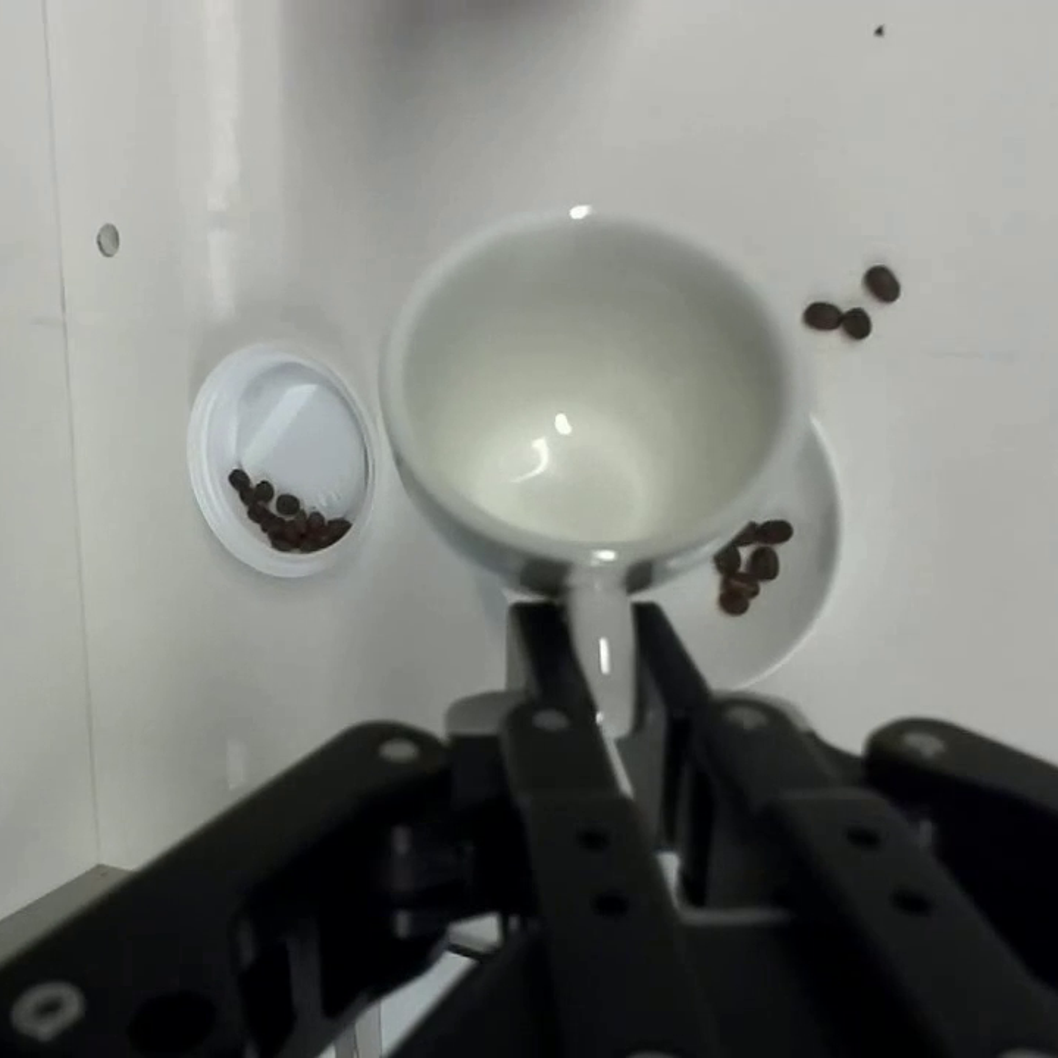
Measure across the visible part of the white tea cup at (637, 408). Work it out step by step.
Physical span ≈ 5.9 cm
Endpoints: (463, 555), (763, 303)
Span in the image = sqrt((763 - 463)^2 + (555 - 303)^2) = 392 px
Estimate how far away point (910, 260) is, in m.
0.312
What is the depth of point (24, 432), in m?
0.491
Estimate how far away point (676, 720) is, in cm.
13.5
